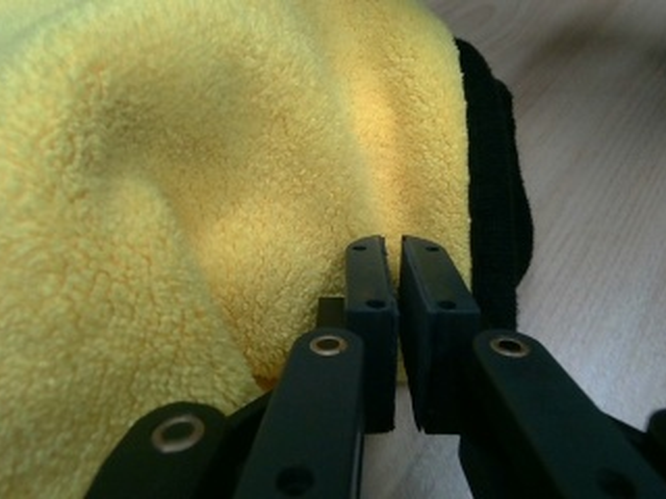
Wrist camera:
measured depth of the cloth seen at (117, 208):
3.2 in
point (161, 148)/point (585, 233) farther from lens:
point (585, 233)
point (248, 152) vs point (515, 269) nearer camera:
point (248, 152)
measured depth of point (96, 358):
2.9 in
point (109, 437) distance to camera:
2.9 in
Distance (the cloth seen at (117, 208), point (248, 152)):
1.2 in
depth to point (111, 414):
2.9 in
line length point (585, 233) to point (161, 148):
4.9 in
